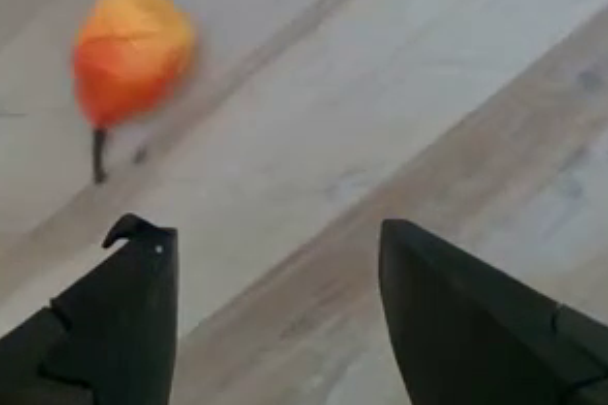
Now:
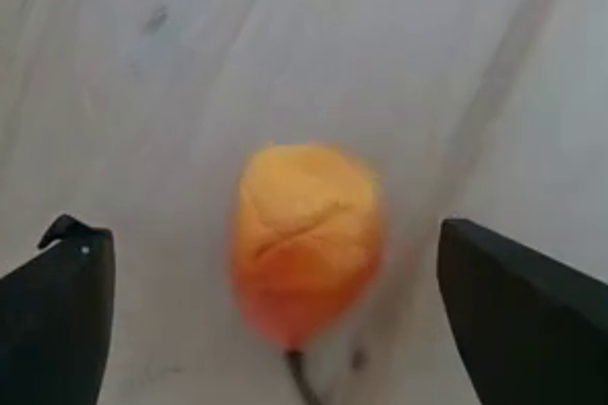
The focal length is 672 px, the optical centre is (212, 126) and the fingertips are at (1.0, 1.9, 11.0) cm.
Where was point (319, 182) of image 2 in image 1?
[150, 18]
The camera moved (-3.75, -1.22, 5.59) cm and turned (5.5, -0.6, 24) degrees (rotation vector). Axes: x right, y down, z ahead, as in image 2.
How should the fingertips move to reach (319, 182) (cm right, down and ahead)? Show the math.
Match in image 1: (150, 18)
Lens distortion: small
With the camera's turn undone = (150, 18) rotated by (-5.5, 0.6, -24) degrees = (132, 114)
Parallax in x = 132 - 319 = -187 px
Pixels from centre = 132 - 212 = -80 px
Depth = (focal length · move right - pixels from centre · move ahead) / parallax = (672 · (-3.75) - (-80) · 5.59) / (-187) = (-2520 - (-447.2)) / (-187) = -2072.8 / (-187) = 11.1 cm
Right of the camera = (x - centre x) · depth / focal length = (319 - 212) · 11.1 / 672 = 1.8 cm
Down from the camera = (y - centre y) · depth / focal length = (182 - 126) · 11.1 / 672 = 0.9 cm
From the fingertips = (right, down, depth) - fingertips = (1.8, 0.9, 11.1) - (1.0, 1.9, 11.0) = (0.8, -1.0, 0.1) cm
Between the fingers? yes
